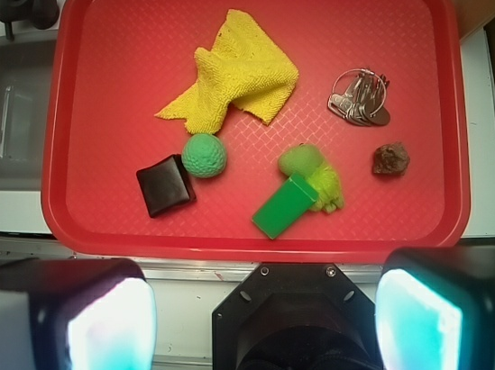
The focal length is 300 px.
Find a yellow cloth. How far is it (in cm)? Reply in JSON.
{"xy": [245, 71], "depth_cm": 27.0}
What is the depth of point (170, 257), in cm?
27.8
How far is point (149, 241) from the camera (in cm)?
28.4
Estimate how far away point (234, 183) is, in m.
0.293
